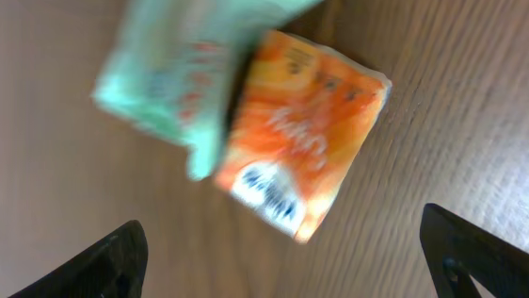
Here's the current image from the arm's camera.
### The orange packet at (299, 142) — how much sideways and how much up or down to line up (cm)? Leave out the unit. Positive means right and up.
[+1.0, +1.3]

### Find the gripper-frame vertical offset from the pointing axis to the mint packet at (201, 62). [cm] Leave out the unit. Use signs: + is up.
+4.2

### Where does the mint packet at (201, 62) sit, left or right, with respect to the gripper?
left

### Tell me the distance from the camera to the mint packet at (201, 62). [cm] Leave out the unit.
12.9

